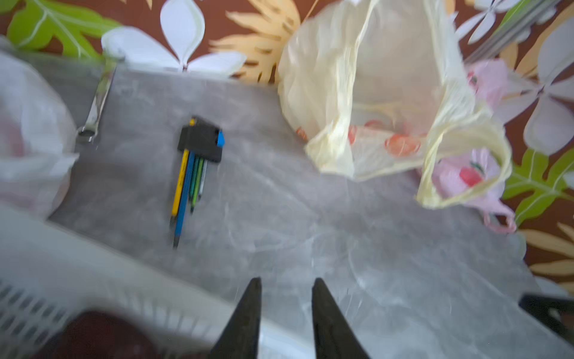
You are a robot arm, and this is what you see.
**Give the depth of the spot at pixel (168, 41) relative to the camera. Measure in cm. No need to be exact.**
Estimated at 34 centimeters.

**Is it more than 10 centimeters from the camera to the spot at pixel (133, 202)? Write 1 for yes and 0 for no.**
1

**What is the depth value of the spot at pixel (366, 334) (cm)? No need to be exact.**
I'd estimate 27 centimeters.

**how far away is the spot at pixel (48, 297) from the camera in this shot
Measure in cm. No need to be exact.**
Looks like 18 centimeters.

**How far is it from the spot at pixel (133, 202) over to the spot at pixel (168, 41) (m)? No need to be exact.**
Just about 0.26 meters.

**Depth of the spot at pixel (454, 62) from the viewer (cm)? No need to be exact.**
It's about 25 centimeters away.

